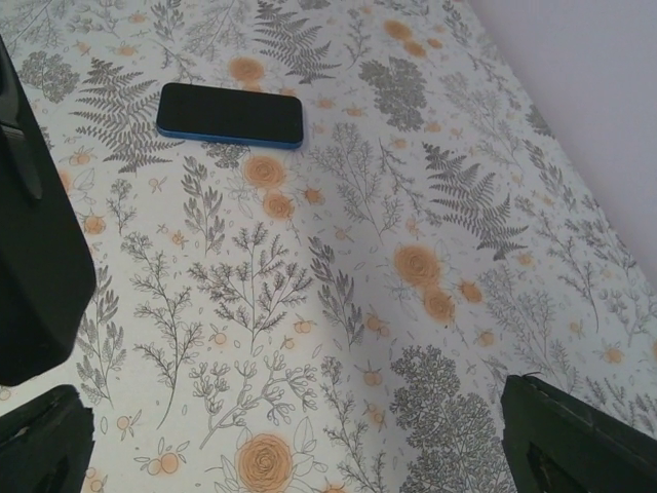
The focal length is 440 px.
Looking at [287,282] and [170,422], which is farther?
[287,282]

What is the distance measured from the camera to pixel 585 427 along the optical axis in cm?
7.1

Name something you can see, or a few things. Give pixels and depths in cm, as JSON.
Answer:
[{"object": "phone", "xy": [229, 114], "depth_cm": 44.5}]

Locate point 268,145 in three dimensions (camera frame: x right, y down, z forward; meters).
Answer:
(-0.062, -0.103, 0.445)

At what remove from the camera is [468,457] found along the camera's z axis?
1.141ft

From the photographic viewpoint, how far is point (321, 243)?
16.06 inches

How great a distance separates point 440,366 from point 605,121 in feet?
1.192

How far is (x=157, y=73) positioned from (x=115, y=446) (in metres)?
0.367

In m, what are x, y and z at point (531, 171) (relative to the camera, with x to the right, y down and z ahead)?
(0.235, -0.088, 0.536)

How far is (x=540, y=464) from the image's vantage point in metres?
0.084

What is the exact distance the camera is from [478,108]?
0.570 m

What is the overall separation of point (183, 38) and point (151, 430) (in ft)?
1.381

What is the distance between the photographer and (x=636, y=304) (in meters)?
0.475

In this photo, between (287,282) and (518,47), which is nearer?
(287,282)

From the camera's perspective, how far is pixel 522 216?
0.494 metres

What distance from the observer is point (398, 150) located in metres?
0.495

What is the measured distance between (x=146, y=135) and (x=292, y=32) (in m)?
0.248

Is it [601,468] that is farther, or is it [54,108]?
[54,108]
